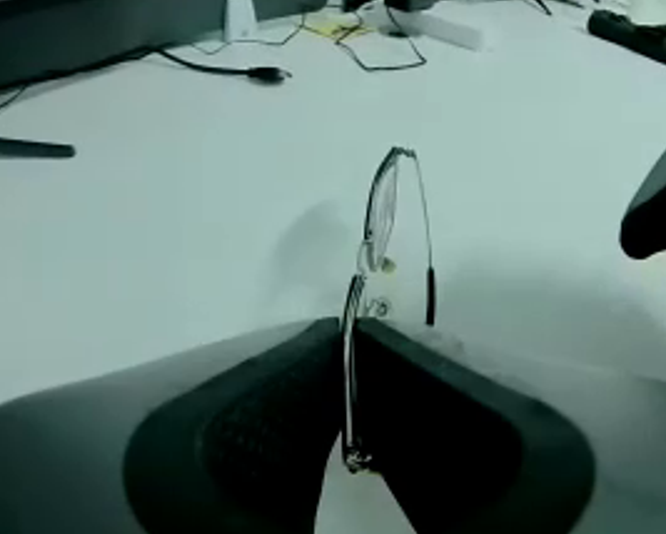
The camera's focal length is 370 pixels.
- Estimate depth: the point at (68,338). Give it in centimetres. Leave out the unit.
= 17
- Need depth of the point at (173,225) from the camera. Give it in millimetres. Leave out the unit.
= 221
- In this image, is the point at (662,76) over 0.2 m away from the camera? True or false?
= True
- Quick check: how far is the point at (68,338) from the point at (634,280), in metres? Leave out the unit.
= 0.32
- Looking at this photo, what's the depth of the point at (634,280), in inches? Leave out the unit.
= 8
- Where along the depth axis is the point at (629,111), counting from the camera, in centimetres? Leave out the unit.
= 36
